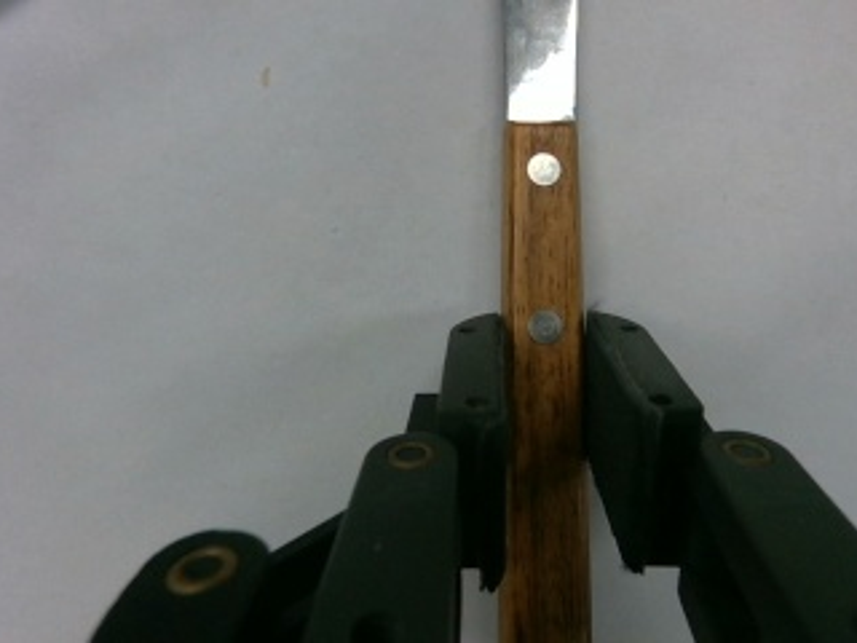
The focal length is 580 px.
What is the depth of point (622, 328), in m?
0.090
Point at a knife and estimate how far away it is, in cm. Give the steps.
Position in the image: (544, 282)
Edges: (507, 321), (582, 321)
Size in the image = 582 - 507 = 75 px
Real size: about 1.2 cm
Depth = focal length * real size / size in the image = 580 * 1.2 / 75 = 9.3 cm
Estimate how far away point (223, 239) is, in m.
0.111
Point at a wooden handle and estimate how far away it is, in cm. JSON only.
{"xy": [544, 389], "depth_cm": 8.9}
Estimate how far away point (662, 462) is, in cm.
7.1
